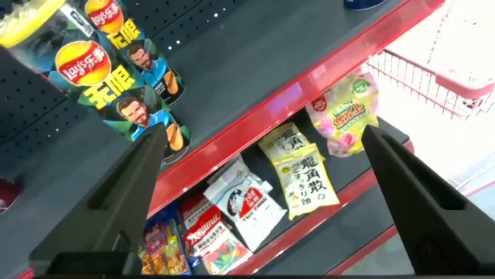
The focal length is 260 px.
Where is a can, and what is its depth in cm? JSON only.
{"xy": [50, 38], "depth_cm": 21.1}
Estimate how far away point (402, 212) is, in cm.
9.6
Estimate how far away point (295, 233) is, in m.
0.658
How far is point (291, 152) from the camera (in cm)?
75.5
